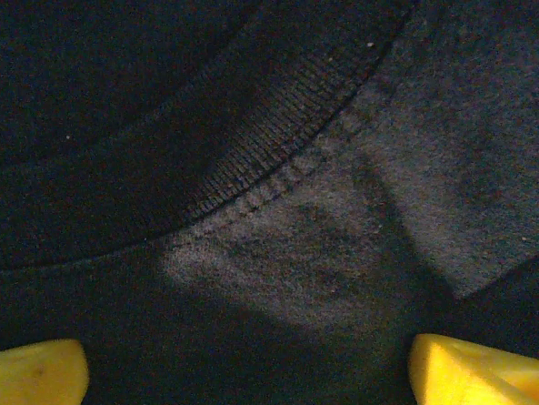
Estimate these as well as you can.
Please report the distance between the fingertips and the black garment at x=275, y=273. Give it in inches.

0.9 in.

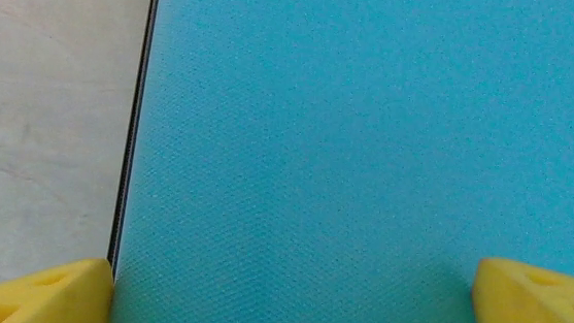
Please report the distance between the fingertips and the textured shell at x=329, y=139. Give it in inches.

1.4 in.

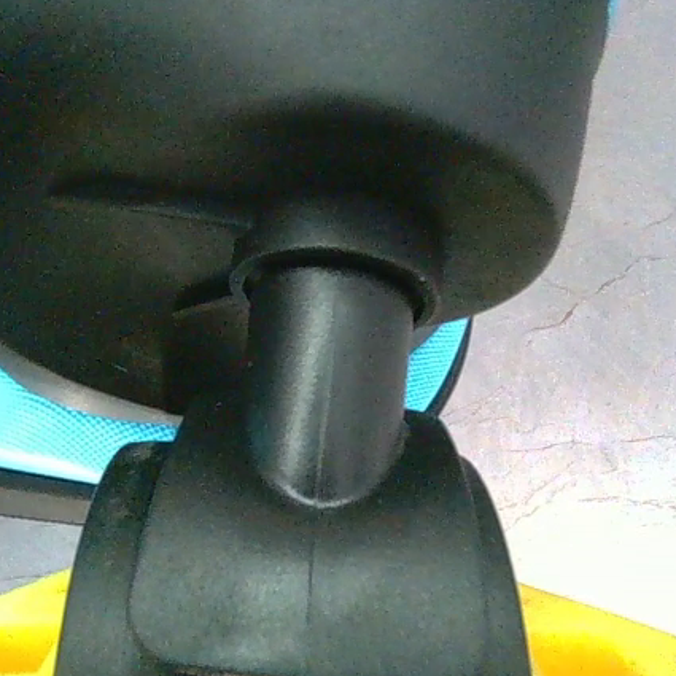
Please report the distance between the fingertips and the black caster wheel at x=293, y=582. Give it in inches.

1.6 in.

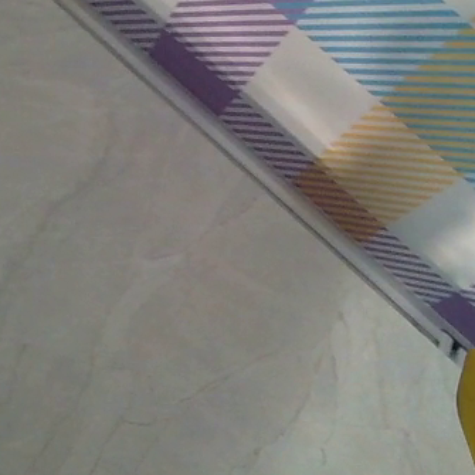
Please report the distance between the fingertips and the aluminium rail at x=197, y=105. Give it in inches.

15.9 in.

